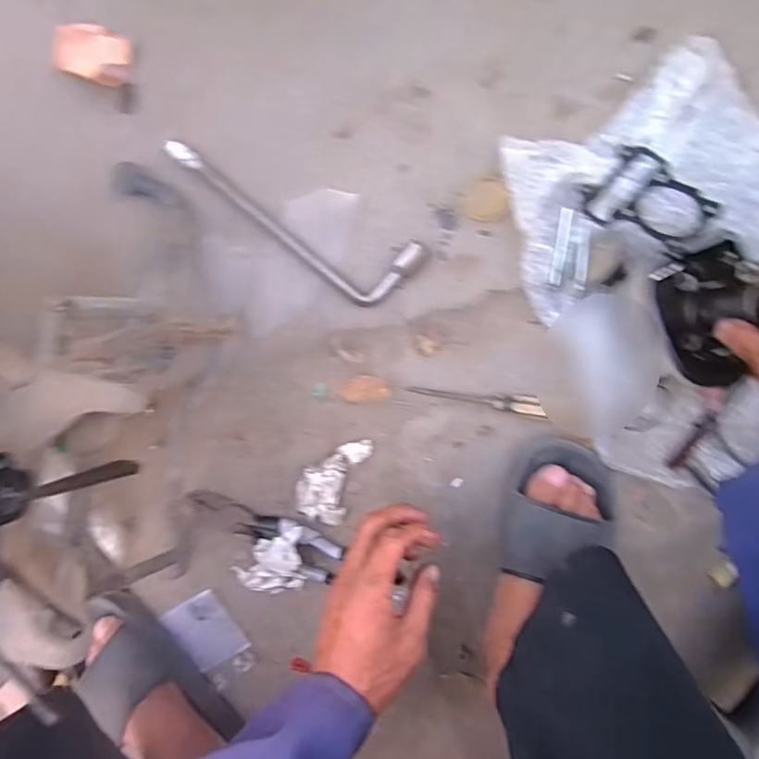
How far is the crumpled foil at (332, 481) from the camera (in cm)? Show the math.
Edge pixels: (362, 439), (325, 525)
True span ≈ 9.6 cm
Apparent span = √((362 - 325)² + (525 - 439)²) = 94 px
Focal length ≈ 540 px
Distance = focal length × true span / apparent span = 540 × 9.6 / 94 = 55.1 cm
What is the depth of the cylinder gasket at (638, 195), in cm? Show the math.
Edge pixels: (615, 154), (705, 227)
True span ≈ 9.9 cm
Apparent span = √((705 - 615)² + (227 - 154)²) = 116 px
Distance = focal length × true span / apparent span = 540 × 9.9 / 116 = 46.1 cm
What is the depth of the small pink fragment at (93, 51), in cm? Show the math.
Edge pixels: (51, 56), (134, 56)
True span ≈ 8.1 cm
Apparent span = 134 - 51 = 83 px
Distance = focal length × true span / apparent span = 540 × 8.1 / 83 = 52.7 cm
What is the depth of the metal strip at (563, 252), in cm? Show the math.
Edge pixels: (569, 208), (556, 287)
True span ≈ 7.4 cm
Apparent span = √((569 - 556)² + (287 - 208)²) = 80 px
Distance = focal length × true span / apparent span = 540 × 7.4 / 80 = 50.0 cm
